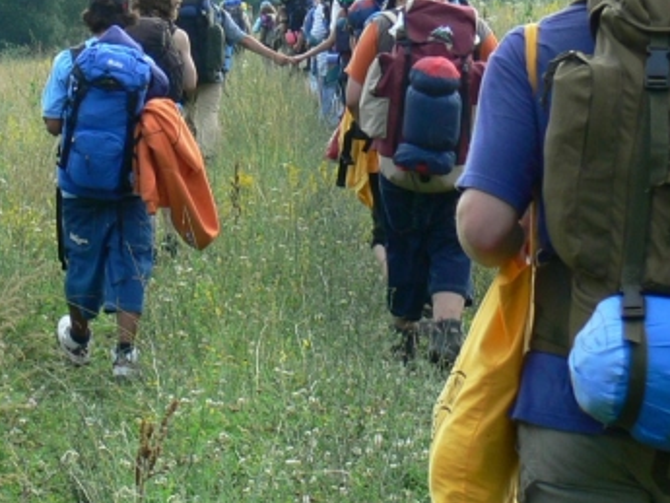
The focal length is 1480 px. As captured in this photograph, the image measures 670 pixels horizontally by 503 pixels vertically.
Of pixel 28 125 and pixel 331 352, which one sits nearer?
pixel 331 352

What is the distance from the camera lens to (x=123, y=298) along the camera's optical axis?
6.77 metres

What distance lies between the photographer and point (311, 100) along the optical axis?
15.3 meters

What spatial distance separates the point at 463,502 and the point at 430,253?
396 centimetres

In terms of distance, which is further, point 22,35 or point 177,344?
point 22,35

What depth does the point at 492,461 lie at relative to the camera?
264 cm

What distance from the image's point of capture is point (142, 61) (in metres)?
6.63

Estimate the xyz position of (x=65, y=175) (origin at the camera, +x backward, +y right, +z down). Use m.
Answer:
(-6.68, -1.23, -0.34)

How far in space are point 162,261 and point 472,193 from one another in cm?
609

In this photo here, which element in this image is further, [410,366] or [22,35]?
[22,35]

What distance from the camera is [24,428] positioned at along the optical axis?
603 centimetres

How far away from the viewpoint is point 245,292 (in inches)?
284

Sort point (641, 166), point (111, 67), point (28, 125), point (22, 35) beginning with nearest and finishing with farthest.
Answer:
point (641, 166)
point (111, 67)
point (28, 125)
point (22, 35)

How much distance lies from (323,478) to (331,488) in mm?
55

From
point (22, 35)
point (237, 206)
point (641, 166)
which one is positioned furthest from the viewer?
point (22, 35)

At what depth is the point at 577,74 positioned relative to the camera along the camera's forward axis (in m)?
2.36

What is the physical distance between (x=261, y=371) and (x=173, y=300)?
5.82 ft

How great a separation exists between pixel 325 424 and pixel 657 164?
2.91 metres

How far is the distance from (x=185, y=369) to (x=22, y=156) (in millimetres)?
5081

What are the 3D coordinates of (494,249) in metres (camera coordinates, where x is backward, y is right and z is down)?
(-2.59, 0.27, 0.00)

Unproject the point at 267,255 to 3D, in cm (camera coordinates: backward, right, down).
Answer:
(-786, -36, 2)

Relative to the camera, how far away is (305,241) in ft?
26.0

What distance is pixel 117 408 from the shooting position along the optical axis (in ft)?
20.0
